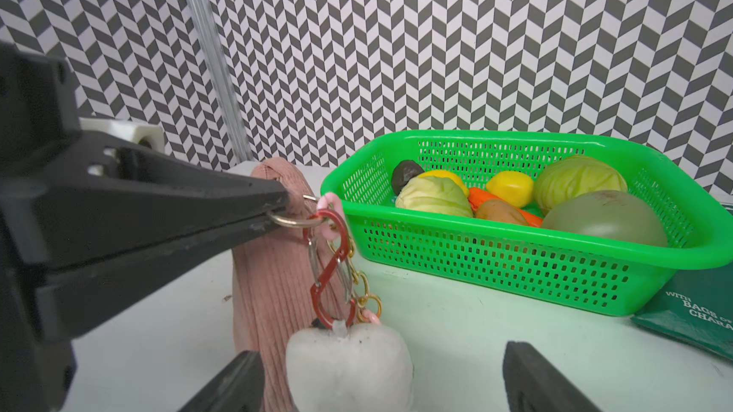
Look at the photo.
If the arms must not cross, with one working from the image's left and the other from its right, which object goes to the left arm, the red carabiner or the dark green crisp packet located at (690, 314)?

the red carabiner

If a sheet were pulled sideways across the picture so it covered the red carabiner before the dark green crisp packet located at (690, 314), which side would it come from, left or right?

left

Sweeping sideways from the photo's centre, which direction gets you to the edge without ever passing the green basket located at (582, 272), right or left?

left

